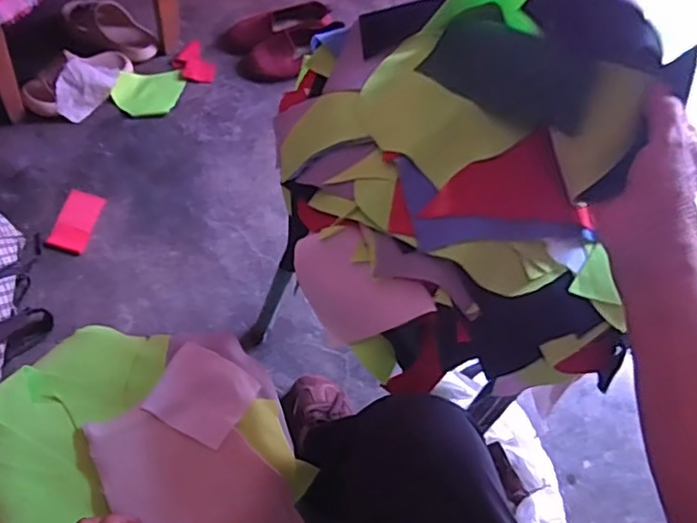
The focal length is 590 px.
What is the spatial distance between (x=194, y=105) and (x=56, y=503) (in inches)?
33.10

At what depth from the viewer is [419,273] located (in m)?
0.503

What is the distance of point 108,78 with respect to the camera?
108.3 centimetres

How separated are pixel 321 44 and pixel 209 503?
18.37 inches

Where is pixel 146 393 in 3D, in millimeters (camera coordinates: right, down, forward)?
(-204, 132, 562)

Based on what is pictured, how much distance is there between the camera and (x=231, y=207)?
3.419ft

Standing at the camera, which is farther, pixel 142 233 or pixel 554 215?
pixel 142 233

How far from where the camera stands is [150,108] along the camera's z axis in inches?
43.38

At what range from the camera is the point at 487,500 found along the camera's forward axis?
44.3 cm

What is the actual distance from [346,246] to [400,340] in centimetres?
9.2

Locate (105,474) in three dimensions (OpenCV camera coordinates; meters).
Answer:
(-0.225, 0.196, 0.499)

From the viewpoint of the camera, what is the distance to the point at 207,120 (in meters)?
1.134

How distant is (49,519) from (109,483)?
62 mm

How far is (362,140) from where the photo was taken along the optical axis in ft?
1.834

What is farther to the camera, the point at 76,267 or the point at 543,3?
the point at 76,267

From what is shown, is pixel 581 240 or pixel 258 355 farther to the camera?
pixel 258 355

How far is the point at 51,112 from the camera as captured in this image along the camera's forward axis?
40.71 inches

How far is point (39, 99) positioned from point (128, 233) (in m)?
0.308

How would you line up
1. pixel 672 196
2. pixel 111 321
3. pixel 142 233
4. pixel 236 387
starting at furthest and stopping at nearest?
1. pixel 142 233
2. pixel 111 321
3. pixel 236 387
4. pixel 672 196

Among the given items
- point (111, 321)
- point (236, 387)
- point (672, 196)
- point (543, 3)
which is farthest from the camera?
point (111, 321)

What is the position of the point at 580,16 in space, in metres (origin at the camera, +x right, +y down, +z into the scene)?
(0.153, -0.165, 0.484)

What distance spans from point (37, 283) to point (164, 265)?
0.672 ft

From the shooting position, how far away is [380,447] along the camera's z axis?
18.83 inches
